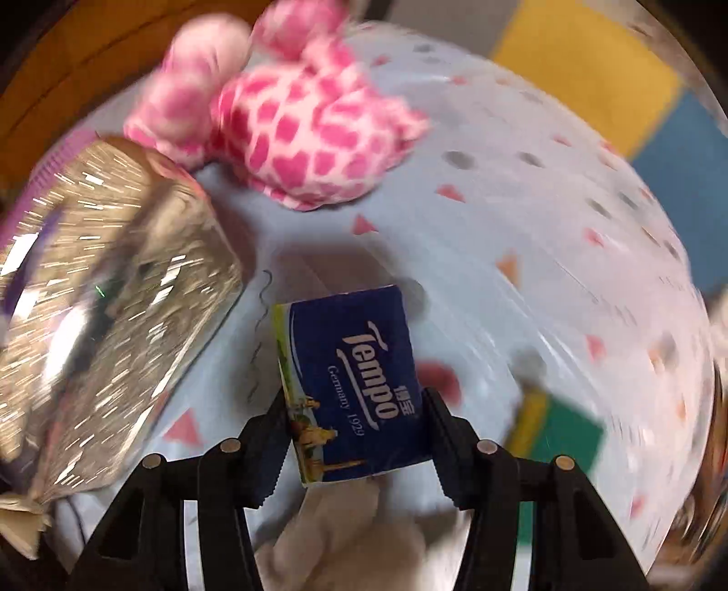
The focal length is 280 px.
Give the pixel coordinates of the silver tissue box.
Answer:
(105, 328)

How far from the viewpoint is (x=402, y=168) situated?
9.30 inches

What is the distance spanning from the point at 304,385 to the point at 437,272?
5.46 inches

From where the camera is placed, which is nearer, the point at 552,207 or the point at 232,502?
the point at 232,502

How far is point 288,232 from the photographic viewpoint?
0.642 feet

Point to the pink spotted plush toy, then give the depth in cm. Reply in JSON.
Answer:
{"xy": [291, 137], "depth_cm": 13.5}

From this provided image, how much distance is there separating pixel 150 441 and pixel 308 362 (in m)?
0.146

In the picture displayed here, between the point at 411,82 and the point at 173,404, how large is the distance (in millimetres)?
455

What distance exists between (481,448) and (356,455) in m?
0.043

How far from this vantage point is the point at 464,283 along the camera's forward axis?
0.197m

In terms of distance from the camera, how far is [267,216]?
19.9cm

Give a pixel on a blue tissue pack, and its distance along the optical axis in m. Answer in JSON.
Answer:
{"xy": [351, 382], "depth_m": 0.100}

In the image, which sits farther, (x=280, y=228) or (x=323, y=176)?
(x=280, y=228)

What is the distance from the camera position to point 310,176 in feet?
0.510

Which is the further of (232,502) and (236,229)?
(236,229)

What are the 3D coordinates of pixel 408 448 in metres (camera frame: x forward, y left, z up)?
(0.094, -0.019, -0.048)

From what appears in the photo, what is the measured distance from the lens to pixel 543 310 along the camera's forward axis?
193 millimetres

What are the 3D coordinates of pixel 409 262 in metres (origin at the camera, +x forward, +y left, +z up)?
(0.197, -0.038, 0.039)

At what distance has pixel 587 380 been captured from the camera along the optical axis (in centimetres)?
17.2

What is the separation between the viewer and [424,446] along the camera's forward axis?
0.314ft
